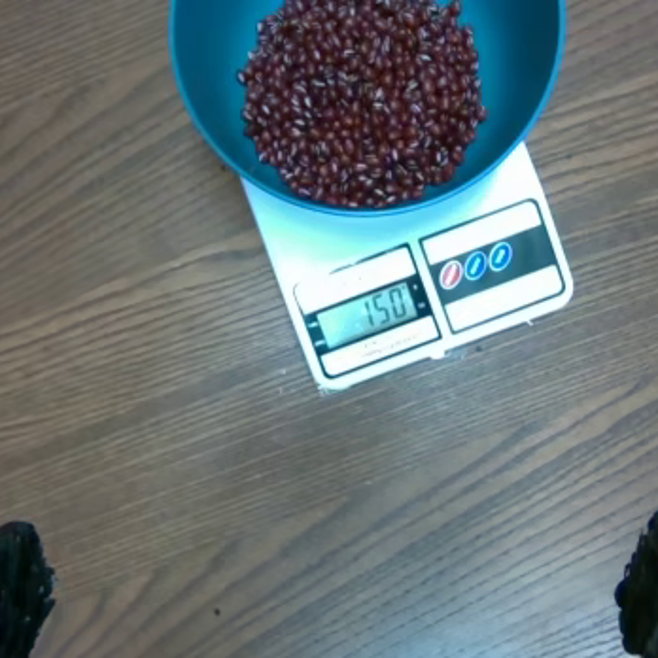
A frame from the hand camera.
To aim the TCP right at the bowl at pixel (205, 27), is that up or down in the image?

up

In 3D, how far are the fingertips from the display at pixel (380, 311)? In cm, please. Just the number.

24.9

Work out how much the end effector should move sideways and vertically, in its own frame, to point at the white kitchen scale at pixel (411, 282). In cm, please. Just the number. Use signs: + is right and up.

[3.5, -4.7]

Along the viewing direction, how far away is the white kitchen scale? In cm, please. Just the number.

33.7

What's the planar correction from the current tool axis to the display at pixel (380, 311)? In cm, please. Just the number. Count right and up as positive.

[1.8, -6.1]

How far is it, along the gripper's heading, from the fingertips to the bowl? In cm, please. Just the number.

24.9

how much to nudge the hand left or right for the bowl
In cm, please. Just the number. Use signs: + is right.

-6.6

